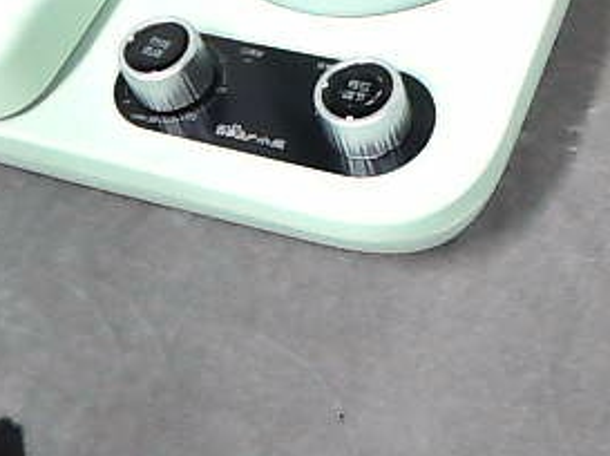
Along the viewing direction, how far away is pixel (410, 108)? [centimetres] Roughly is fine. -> Approx. 37 cm
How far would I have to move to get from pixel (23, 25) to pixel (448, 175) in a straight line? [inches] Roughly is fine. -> Approx. 7 in
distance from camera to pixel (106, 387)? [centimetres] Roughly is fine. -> Approx. 41 cm
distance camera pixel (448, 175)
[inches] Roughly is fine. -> Approx. 14 in
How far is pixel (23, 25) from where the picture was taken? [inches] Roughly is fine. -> Approx. 16 in
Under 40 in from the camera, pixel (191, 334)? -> Yes
